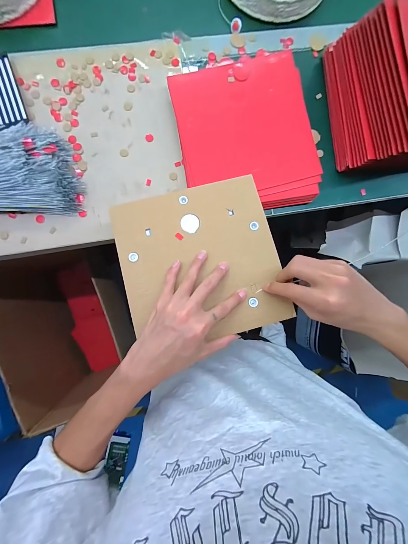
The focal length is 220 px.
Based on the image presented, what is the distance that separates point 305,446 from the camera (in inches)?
7.74

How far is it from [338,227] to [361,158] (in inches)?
9.87

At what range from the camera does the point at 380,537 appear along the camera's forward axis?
0.456 ft

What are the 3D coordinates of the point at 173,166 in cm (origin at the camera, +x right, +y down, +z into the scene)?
(-5.5, -19.0, 39.9)

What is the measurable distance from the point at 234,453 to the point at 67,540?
7.38 inches

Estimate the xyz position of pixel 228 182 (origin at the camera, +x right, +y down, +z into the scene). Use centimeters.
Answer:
(3.6, -13.6, 33.6)

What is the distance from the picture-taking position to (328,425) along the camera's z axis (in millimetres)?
218

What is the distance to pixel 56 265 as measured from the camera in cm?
95.0

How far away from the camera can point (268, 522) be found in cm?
14.7

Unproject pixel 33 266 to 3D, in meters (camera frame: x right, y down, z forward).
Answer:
(-0.649, -0.021, 0.846)

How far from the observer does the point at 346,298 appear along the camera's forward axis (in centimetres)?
23.3

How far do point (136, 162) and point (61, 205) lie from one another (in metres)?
0.144

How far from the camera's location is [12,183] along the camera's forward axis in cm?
33.3

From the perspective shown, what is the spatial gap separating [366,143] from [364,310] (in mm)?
306

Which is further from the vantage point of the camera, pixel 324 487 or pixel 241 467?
pixel 241 467

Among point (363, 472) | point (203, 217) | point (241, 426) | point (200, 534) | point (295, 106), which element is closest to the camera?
point (200, 534)

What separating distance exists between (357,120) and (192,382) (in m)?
0.508

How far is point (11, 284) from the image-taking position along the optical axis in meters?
0.762

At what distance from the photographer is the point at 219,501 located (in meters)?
0.166

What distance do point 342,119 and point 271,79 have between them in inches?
5.73

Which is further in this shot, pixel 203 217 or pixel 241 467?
pixel 203 217

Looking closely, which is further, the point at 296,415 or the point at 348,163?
the point at 348,163

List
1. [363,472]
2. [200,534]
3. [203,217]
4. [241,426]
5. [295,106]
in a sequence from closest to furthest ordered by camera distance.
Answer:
[200,534]
[363,472]
[241,426]
[203,217]
[295,106]
